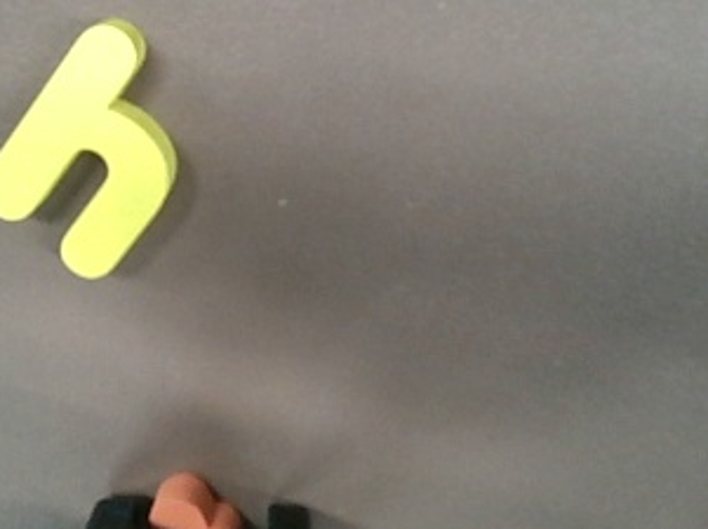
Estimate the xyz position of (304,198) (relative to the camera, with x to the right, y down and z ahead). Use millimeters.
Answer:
(-8, -10, 137)

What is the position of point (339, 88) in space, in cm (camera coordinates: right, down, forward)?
(-0.2, -2.6, 13.2)

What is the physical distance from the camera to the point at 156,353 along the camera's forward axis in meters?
0.146

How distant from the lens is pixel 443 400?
14.9 cm

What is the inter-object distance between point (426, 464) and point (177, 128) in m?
0.069

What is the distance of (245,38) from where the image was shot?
0.422 feet

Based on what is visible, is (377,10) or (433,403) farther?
(433,403)

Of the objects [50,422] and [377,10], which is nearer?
[377,10]

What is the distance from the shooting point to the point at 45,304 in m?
0.143

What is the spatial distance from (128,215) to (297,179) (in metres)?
0.026

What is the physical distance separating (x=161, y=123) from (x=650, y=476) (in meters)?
0.097

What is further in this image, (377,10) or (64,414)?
(64,414)

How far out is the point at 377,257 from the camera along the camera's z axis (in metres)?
0.141

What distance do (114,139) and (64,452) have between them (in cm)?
5.8

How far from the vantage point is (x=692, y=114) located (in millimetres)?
134

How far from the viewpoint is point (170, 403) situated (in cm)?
14.9

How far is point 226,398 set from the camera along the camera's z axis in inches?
5.86

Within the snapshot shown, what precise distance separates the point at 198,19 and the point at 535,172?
0.054m

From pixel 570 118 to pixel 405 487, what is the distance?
0.217 ft

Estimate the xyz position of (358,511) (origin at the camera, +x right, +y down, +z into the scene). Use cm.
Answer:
(0.0, 4.2, 15.7)

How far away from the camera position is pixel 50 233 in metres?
0.138
